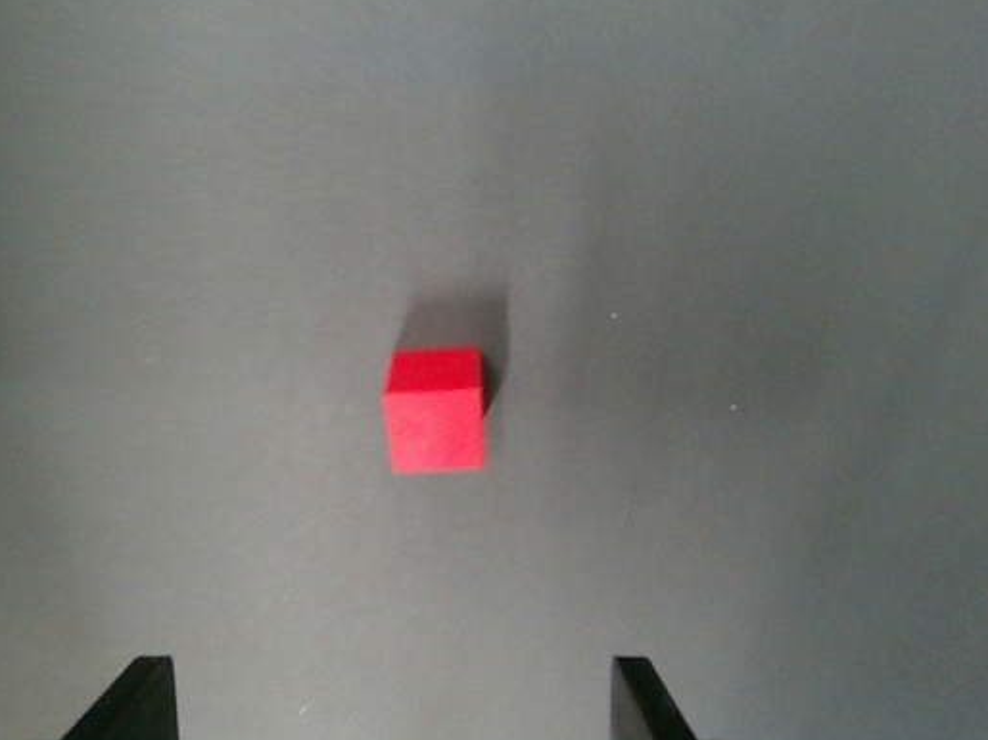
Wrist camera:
Question: What's the grasp width for the red cube? Roughly is fine. Say it as you would aloud.
Answer: Thirty-four millimetres.

